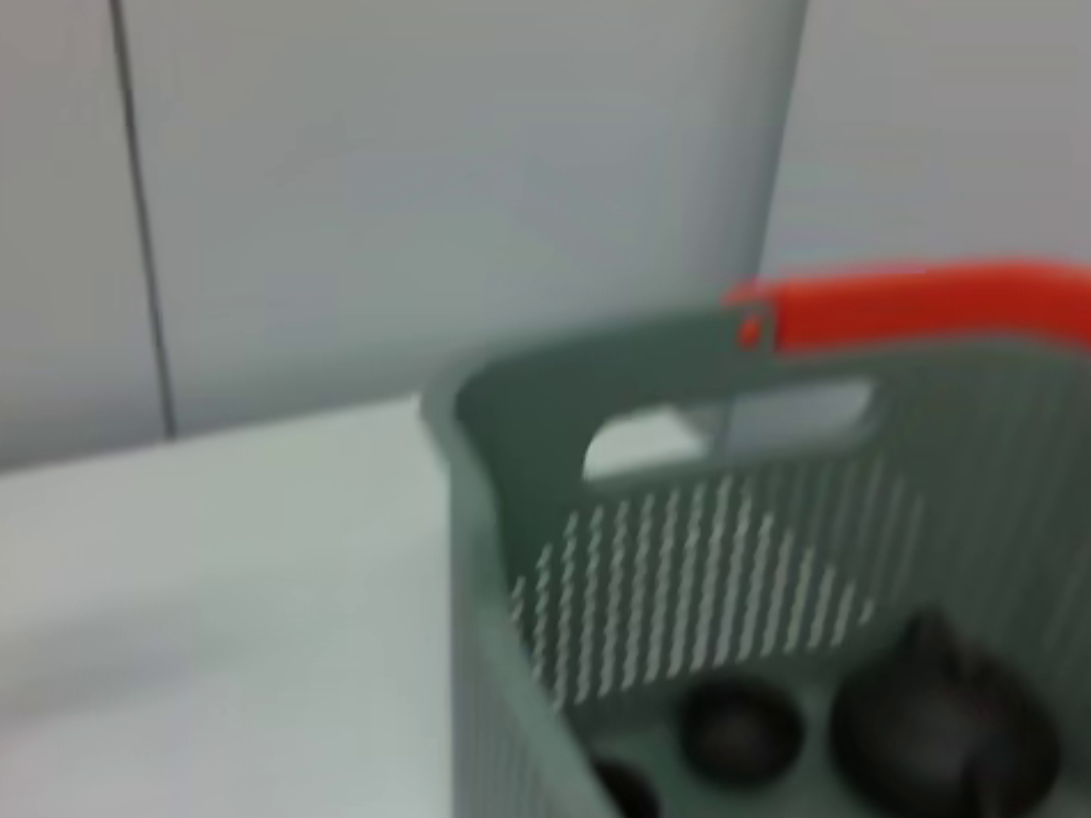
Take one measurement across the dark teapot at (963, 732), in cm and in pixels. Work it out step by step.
Real span ≈ 6.9 cm
Opposite edges: (890, 813), (1014, 677)
Span in pixels = √((1014 − 890)² + (813 − 677)²) = 184 px
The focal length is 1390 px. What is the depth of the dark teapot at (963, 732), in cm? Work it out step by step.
Distance = focal length × real span / span in pixels = 1390 × 6.9 / 184 = 52.1 cm
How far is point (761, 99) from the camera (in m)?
0.753
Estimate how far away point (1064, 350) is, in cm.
49.6
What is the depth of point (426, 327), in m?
0.767
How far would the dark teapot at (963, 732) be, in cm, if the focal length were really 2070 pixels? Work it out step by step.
Distance = focal length × real span / span in pixels = 2070 × 6.9 / 184 = 77.6 cm
